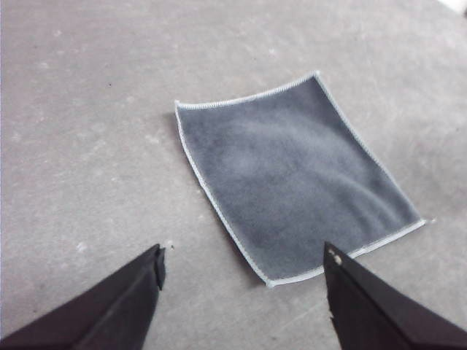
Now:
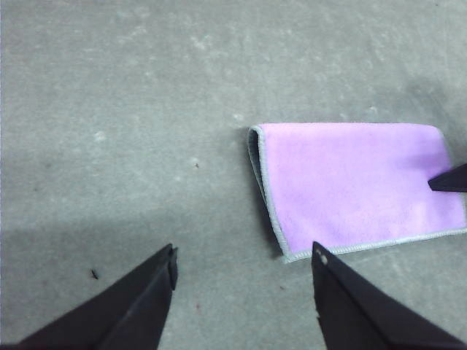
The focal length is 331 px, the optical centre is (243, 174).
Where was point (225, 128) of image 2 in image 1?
[191, 205]
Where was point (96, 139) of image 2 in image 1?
[79, 250]
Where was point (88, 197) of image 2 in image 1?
hidden
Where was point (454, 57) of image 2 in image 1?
[381, 82]
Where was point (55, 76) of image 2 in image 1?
[34, 205]
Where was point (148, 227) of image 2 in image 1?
hidden
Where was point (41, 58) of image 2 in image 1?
[19, 194]
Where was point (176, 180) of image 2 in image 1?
hidden
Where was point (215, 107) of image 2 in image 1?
[178, 190]
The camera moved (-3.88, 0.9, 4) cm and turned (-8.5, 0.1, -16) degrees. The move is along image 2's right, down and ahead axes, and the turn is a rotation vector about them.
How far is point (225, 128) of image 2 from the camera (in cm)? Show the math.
Match in image 1: (191, 205)
Lens distortion: small
Without the rotation = (191, 205) rotated by (8.5, -0.1, 16) degrees = (191, 141)
Parallax in x = 191 - 225 = -34 px
Pixels from centre = 191 - 243 = -52 px
Depth = (focal length · move right - pixels from centre · move ahead) / parallax = (331 · (-3.88) - (-52) · 4) / (-34) = (-1284.28 - (-208)) / (-34) = -1076.28 / (-34) = 31.7 cm
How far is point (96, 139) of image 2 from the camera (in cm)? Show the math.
Match in image 1: (79, 250)
Lens distortion: small
Without the rotation = (79, 250) rotated by (8.5, -0.1, 16) degrees = (73, 153)
Parallax in x = 73 - 96 = -23 px
Pixels from centre = 73 - 243 = -170 px
Depth = (focal length · move right - pixels from centre · move ahead) / parallax = (331 · (-3.88) - (-170) · 4) / (-23) = (-1284.28 - (-680)) / (-23) = -604.28 / (-23) = 26.3 cm
